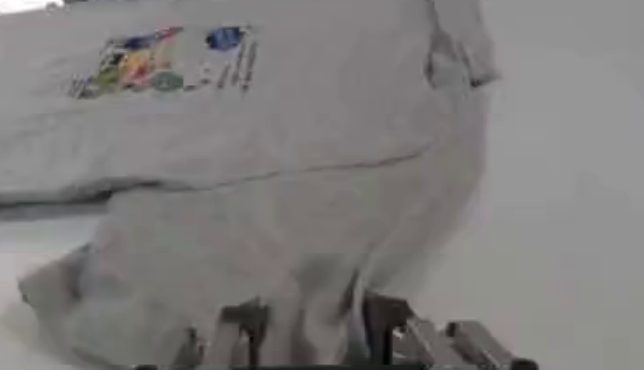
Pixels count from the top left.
1. Give the 3D distance separating the spot at x=393, y=164 and the spot at x=602, y=245.
[a] 112 mm
[b] 188 mm
a
2. Is it the spot at x=349, y=42 or the spot at x=393, y=164 that's closer to the camera?
[a] the spot at x=349, y=42
[b] the spot at x=393, y=164
b
3. How far is the spot at x=349, y=42 to the spot at x=611, y=306?
[a] 300 mm
[b] 138 mm
[c] 655 mm
a
4. In this image, which is closer: the spot at x=637, y=341 or the spot at x=602, y=245?
[a] the spot at x=602, y=245
[b] the spot at x=637, y=341
b
5. How far away from the viewer does the spot at x=451, y=187 sit?
[a] 168 mm
[b] 523 mm
[c] 296 mm
[d] 95 mm
c
6. Guess how far the spot at x=529, y=278 is from the lens.
[a] 69 mm
[b] 37 mm
[c] 128 mm
[d] 239 mm
d
7. The spot at x=529, y=278 is how far from the spot at x=637, y=341?
[a] 117 mm
[b] 28 mm
[c] 45 mm
[d] 72 mm
c
